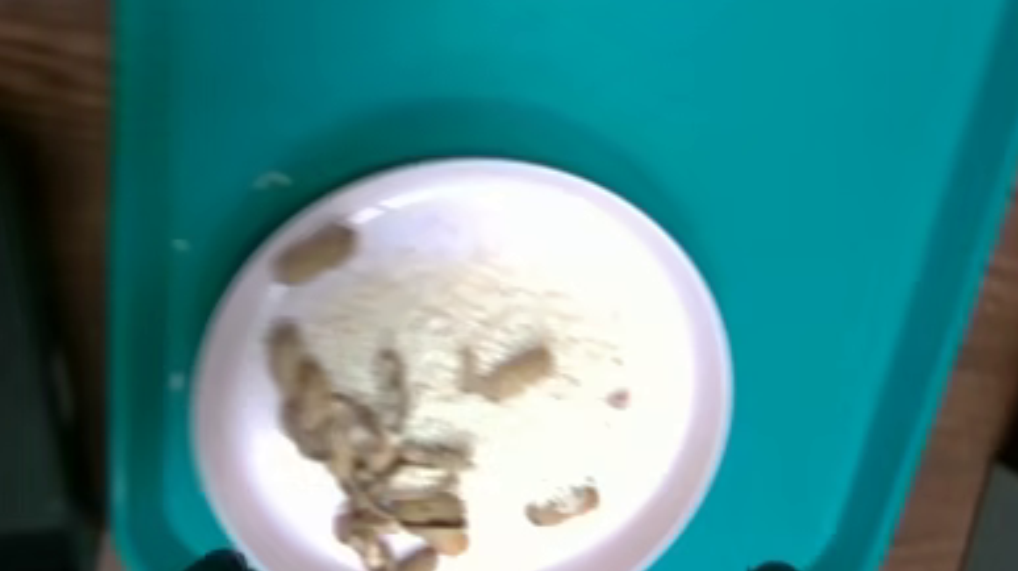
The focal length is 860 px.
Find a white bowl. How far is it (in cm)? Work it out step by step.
Position in the image: (437, 211)
Opposite edges: (193, 401), (729, 401)
Size in pixels = 729 - 193 = 536 px
Real size: about 19.1 cm
Distance from the camera = focal length * real size / size in pixels = 860 * 19.1 / 536 = 30.6 cm
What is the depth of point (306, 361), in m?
0.297
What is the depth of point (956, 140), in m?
0.311
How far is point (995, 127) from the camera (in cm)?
30.3
